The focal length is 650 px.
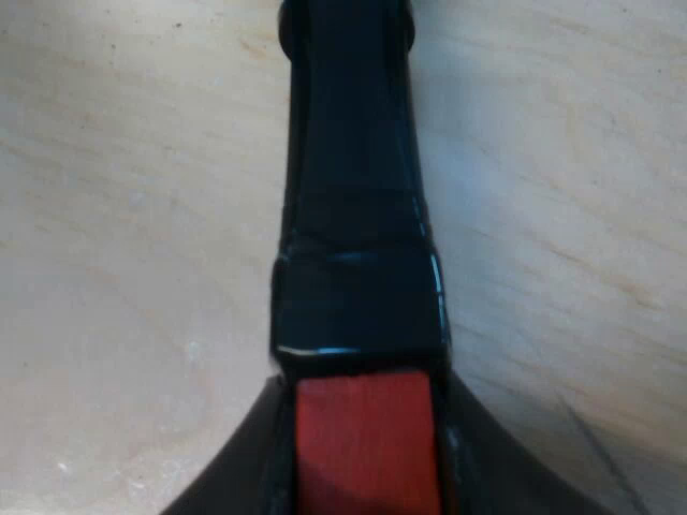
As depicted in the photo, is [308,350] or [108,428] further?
[108,428]

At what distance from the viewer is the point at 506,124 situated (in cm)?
16.2

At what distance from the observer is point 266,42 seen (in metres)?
0.173

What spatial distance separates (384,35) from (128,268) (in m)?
0.081

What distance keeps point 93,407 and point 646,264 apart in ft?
0.415

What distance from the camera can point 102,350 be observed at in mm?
148

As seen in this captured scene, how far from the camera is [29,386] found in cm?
14.6

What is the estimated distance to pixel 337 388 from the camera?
9.0 centimetres

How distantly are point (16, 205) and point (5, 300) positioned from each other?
24mm

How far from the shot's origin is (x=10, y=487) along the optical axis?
0.139 m

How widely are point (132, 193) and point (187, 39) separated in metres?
0.046

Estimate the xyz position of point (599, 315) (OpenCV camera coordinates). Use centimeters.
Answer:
(5.4, 1.0, 14.5)

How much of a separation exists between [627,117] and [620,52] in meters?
0.019

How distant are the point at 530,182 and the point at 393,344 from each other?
0.081m

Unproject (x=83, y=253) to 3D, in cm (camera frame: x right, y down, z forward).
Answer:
(-6.4, -0.4, 15.6)

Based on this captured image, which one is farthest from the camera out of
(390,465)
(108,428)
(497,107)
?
(497,107)

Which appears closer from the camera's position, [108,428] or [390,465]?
[390,465]

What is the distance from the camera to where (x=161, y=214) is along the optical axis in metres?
0.158

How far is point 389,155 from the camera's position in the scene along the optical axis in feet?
0.341

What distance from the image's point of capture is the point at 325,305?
0.304ft

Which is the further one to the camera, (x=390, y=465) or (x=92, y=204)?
(x=92, y=204)

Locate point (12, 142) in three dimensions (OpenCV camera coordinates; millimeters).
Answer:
(-86, -32, 166)

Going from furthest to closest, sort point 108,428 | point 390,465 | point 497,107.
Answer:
point 497,107 → point 108,428 → point 390,465
